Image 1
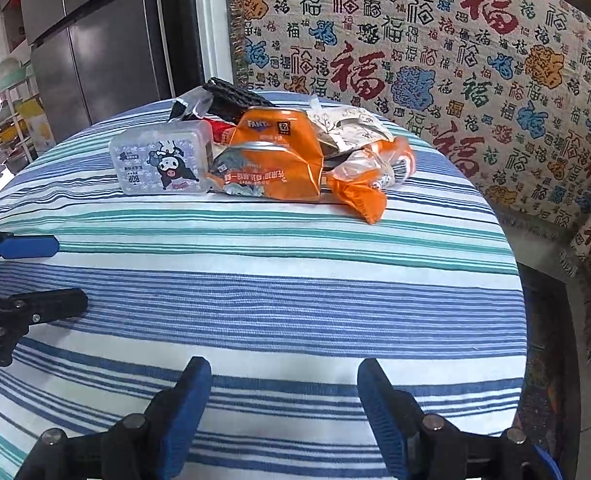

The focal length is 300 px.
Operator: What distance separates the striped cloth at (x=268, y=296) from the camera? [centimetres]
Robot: 16.7
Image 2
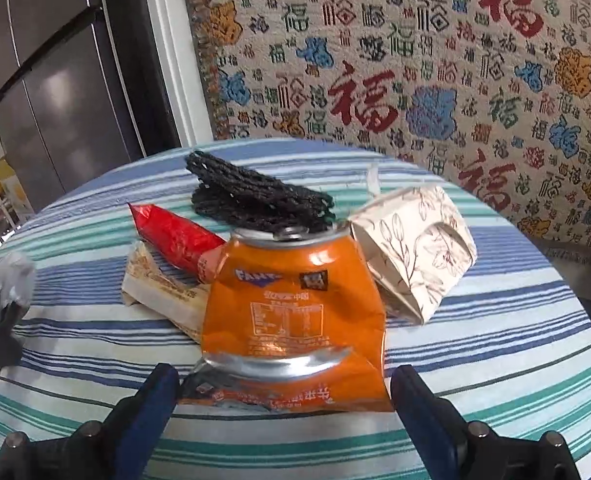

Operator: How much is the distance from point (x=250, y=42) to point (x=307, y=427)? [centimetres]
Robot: 54.5
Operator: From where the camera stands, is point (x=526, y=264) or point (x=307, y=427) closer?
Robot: point (x=307, y=427)
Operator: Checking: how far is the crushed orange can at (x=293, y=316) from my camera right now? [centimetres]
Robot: 10.3
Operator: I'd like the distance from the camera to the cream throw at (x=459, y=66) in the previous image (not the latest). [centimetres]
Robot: 45.2
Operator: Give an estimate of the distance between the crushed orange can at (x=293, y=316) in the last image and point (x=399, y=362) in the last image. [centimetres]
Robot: 6.6
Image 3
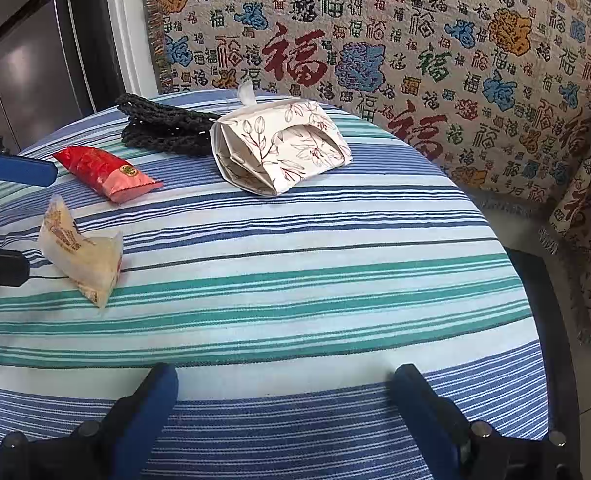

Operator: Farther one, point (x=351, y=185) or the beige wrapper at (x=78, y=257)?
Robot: point (x=351, y=185)
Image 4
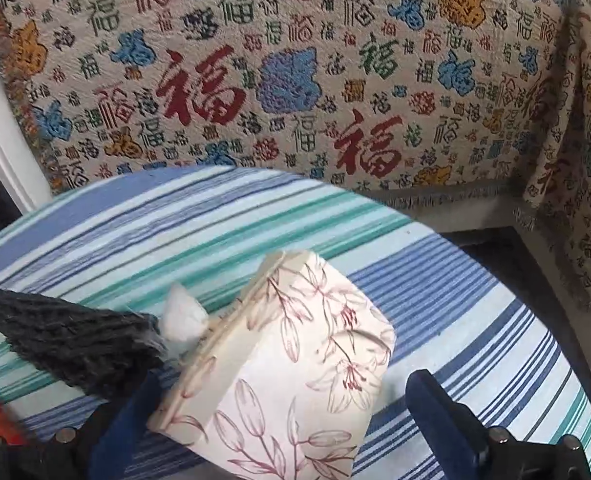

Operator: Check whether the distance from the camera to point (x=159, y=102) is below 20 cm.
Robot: no
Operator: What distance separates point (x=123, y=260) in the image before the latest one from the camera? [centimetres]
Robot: 15.0
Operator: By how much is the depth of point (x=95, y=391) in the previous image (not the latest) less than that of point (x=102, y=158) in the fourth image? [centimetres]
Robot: 28.3
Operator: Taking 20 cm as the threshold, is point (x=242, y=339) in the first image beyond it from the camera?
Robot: no
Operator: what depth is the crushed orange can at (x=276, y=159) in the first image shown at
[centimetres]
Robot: 20.3
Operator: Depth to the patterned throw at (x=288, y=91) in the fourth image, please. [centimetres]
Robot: 37.7
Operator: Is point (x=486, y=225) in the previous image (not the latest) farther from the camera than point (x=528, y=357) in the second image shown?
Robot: yes
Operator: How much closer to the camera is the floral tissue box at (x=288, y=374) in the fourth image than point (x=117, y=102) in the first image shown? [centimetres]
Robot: 67.3
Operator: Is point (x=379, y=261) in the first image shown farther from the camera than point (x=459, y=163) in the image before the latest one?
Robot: no
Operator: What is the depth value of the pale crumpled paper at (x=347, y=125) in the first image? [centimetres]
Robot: 26.7
